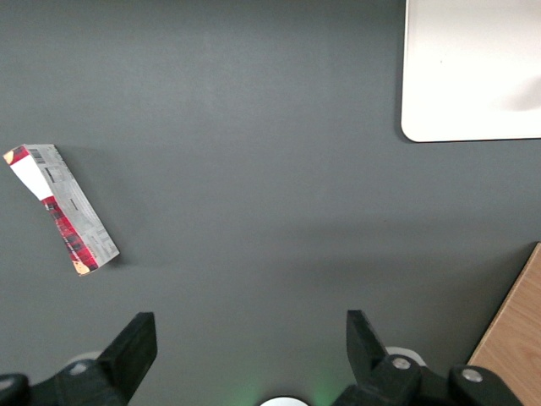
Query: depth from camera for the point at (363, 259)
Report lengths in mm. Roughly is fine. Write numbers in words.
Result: six hundred forty-four millimetres
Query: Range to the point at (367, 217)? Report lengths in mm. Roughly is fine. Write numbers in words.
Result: six hundred twenty-seven millimetres
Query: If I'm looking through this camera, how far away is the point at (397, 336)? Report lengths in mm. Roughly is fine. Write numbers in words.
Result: six hundred eighty millimetres
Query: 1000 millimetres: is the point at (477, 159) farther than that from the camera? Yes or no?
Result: no
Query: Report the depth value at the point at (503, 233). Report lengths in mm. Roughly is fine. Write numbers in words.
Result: six hundred thirty millimetres
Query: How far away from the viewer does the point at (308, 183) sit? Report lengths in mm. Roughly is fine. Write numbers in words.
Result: six hundred fifteen millimetres
